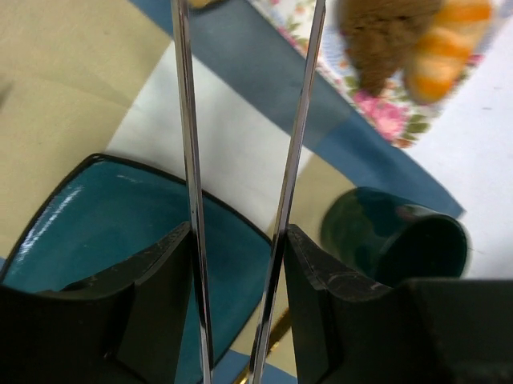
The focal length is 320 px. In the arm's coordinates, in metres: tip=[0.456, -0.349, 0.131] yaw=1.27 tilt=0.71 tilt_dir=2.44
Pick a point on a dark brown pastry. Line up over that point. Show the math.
Dark brown pastry: pixel (381, 30)
Going straight down, the gripper lands at: (203, 187)
Offset right in the image ≈ 0.122 m
Offset up in the image ≈ 0.112 m
Image right, in the arm's axes = (cos(yaw), sin(yaw)) = (cos(1.27), sin(1.27)) = (0.296, 0.955)
Image up, in the arm's axes = (-sin(yaw), cos(yaw)) = (-0.955, 0.296)
Move = offset right · image right + offset up · image up = 0.122 · (0.296, 0.955) + 0.112 · (-0.955, 0.296) = (-0.071, 0.150) m
Goal = tip + move = (0.456, -0.349) + (-0.071, 0.150) = (0.385, -0.199) m
Distance to move = √((-0.071)² + 0.150²) = 0.166 m
Lined up to begin with (within 0.02 m)? 0.166 ≥ 0.02, so no
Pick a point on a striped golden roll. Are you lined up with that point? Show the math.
Striped golden roll: pixel (441, 55)
Going straight down, the gripper lands at: (203, 187)
Offset right in the image ≈ 0.186 m
Offset up in the image ≈ 0.100 m
Image right, in the arm's axes = (cos(yaw), sin(yaw)) = (cos(1.27), sin(1.27)) = (0.296, 0.955)
Image up, in the arm's axes = (-sin(yaw), cos(yaw)) = (-0.955, 0.296)
Move = offset right · image right + offset up · image up = 0.186 · (0.296, 0.955) + 0.100 · (-0.955, 0.296) = (-0.040, 0.207) m
Goal = tip + move = (0.456, -0.349) + (-0.040, 0.207) = (0.416, -0.142) m
Distance to move = √((-0.040)² + 0.207²) = 0.211 m
Lined up (within 0.02 m)? 0.211 ≥ 0.02, so no
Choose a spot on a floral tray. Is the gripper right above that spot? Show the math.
Floral tray: pixel (401, 120)
Going straight down, the gripper lands at: (203, 187)
Offset right in the image ≈ 0.185 m
Offset up in the image ≈ 0.049 m
Image right, in the arm's axes = (cos(yaw), sin(yaw)) = (cos(1.27), sin(1.27)) = (0.296, 0.955)
Image up, in the arm's axes = (-sin(yaw), cos(yaw)) = (-0.955, 0.296)
Move = offset right · image right + offset up · image up = 0.185 · (0.296, 0.955) + 0.049 · (-0.955, 0.296) = (0.008, 0.191) m
Goal = tip + move = (0.456, -0.349) + (0.008, 0.191) = (0.464, -0.158) m
Distance to move = √(0.008² + 0.191²) = 0.191 m
Lined up (within 0.02 m)? 0.191 ≥ 0.02, so no
